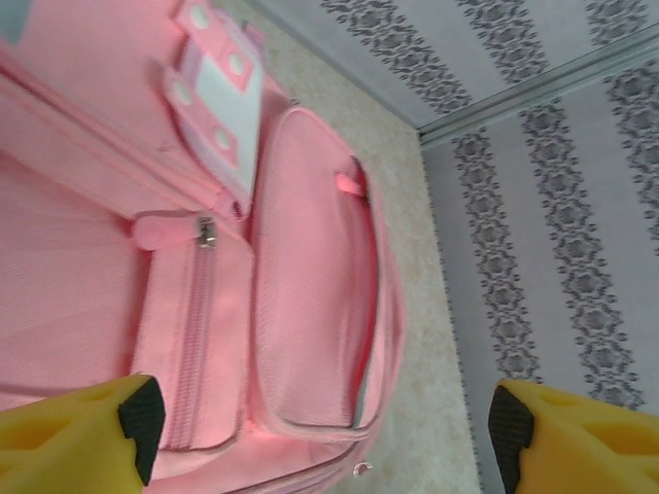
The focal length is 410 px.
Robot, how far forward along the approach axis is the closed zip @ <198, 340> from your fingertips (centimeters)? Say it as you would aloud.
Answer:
Seven centimetres.
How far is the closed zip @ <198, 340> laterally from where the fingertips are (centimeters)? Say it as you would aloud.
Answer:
Left by six centimetres.
